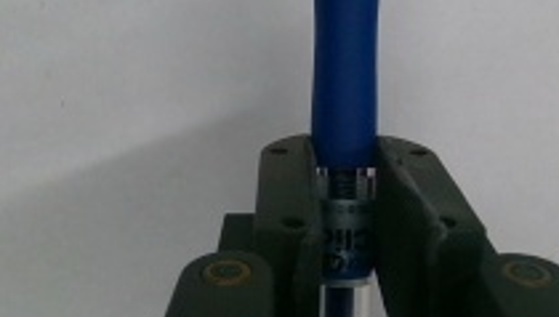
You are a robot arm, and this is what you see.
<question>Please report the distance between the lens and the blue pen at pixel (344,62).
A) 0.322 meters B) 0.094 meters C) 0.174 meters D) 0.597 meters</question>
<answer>B</answer>
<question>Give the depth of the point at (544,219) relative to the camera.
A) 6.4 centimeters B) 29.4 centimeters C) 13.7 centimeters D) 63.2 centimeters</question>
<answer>C</answer>
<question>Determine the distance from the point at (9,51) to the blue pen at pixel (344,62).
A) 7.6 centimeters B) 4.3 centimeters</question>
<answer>A</answer>
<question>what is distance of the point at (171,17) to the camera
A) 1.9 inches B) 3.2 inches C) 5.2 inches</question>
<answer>C</answer>
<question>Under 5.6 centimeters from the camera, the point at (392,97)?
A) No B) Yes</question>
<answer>A</answer>
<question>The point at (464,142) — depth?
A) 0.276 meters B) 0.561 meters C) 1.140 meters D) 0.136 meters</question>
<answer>D</answer>
